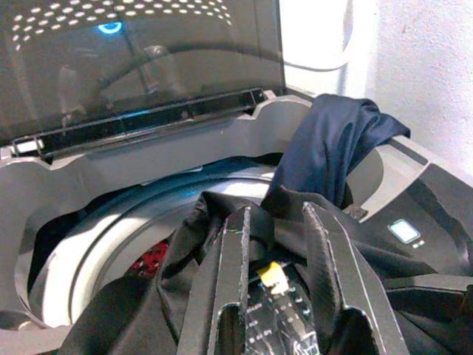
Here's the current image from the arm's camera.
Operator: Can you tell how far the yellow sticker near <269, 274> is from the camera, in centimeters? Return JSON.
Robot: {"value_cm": 20.6}
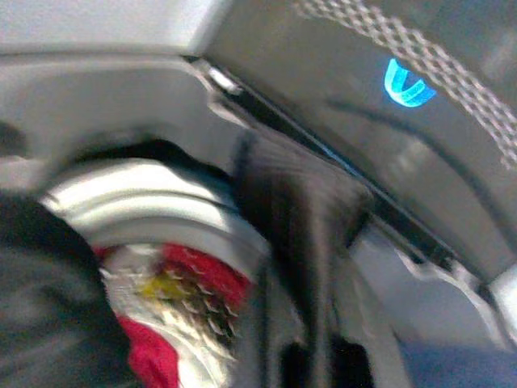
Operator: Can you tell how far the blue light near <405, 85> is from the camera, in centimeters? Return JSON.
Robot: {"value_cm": 32.9}
